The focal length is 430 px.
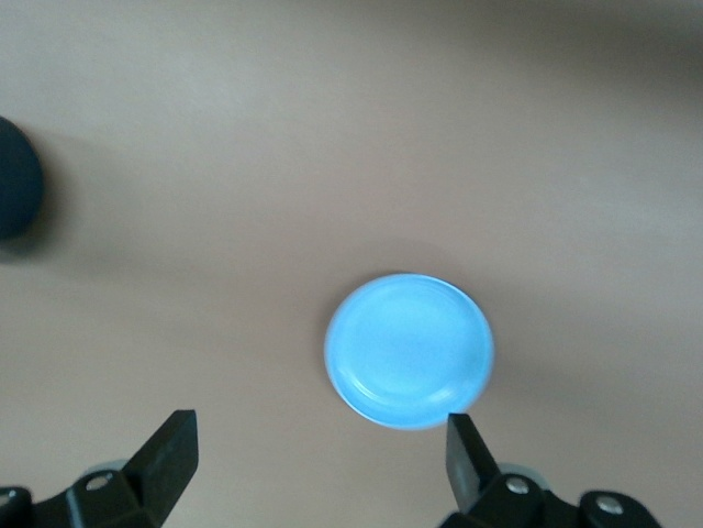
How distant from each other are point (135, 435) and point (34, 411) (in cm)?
14.2

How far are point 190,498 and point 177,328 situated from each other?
0.251m

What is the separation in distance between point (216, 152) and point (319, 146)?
0.122 metres

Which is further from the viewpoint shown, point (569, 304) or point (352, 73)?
point (569, 304)

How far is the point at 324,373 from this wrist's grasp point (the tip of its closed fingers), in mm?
393

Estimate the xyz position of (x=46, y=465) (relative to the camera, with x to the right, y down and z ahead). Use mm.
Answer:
(-432, 281, 592)

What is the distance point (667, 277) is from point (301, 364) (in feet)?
1.507

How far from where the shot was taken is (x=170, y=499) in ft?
0.421

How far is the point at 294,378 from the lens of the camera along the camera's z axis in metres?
0.551

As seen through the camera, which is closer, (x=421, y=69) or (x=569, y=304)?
(x=421, y=69)

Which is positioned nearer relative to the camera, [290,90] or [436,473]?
[290,90]

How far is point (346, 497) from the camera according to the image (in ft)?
1.902

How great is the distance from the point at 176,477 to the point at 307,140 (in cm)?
41.9

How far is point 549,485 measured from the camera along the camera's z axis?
560 mm

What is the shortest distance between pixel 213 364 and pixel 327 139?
1.051 feet

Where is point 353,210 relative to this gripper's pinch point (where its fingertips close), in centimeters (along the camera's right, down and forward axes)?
(0.9, -12.5, 34.3)

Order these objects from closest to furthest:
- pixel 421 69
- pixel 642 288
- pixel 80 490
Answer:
1. pixel 80 490
2. pixel 421 69
3. pixel 642 288

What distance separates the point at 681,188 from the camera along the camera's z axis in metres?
0.485

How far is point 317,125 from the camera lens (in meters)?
0.490

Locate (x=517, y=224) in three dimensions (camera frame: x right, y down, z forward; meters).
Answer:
(0.193, -0.048, 0.501)

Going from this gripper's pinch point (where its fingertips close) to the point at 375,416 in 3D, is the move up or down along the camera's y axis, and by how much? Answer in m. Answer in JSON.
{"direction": "down", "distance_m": 0.131}

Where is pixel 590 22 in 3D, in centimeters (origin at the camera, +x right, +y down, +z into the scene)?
(25.7, -26.4, 45.7)

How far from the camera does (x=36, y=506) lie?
0.105 metres

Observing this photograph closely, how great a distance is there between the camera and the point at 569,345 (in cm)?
52.6

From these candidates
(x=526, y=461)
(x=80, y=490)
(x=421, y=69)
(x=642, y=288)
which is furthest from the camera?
(x=526, y=461)

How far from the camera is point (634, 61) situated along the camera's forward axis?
1.518ft

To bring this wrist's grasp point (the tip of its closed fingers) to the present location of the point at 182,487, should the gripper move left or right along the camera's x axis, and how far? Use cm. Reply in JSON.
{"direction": "left", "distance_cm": 4.4}
